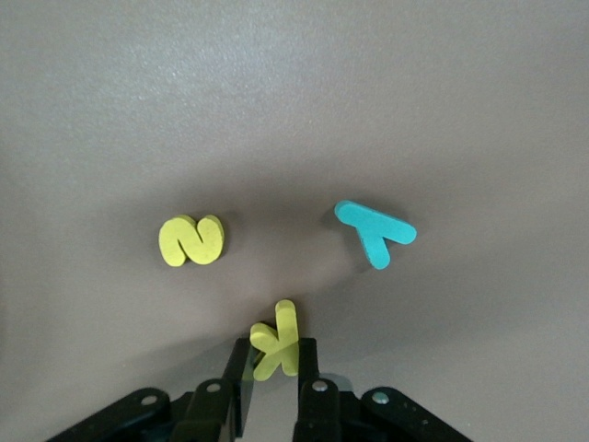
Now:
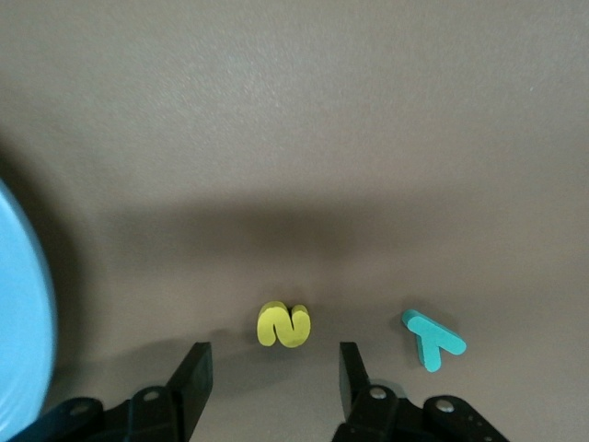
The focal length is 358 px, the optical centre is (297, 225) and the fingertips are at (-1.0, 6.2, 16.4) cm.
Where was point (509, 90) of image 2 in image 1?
out of view
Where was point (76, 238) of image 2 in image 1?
out of view
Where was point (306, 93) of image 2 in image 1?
out of view
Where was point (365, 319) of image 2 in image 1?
[291, 219]
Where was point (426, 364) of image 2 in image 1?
[372, 260]
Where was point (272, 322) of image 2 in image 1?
[176, 237]
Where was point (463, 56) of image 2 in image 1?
out of view
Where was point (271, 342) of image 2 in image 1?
[180, 261]
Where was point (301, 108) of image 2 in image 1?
out of view
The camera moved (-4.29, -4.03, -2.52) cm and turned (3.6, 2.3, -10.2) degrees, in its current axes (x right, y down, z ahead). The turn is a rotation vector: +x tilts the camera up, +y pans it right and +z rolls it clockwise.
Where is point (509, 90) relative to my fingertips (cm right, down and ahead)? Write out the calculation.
In image 1: out of view, so can't triangulate
Depth: about 16.3 cm
Right of the camera: about 9.8 cm
Down from the camera: about -6.2 cm
Offset = (right, down, depth) - fingertips = (9.8, -6.2, 16.3) - (-1.0, 6.2, 16.4) = (10.8, -12.4, -0.1) cm
Would the fingertips close on that exact spot? no
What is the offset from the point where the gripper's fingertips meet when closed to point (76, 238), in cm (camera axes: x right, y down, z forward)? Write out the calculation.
In image 1: out of view, so can't triangulate
Depth: about 15.4 cm
Right of the camera = (x - centre x) * depth / focal length = (76 - 297) * 15.4 / 358 = -9.5 cm
Down from the camera = (y - centre y) * depth / focal length = (238 - 225) * 15.4 / 358 = 0.6 cm
Offset = (right, down, depth) - fingertips = (-9.5, 0.6, 15.4) - (-1.0, 6.2, 16.4) = (-8.5, -5.6, -1.0) cm
Would the fingertips close on that exact spot? no
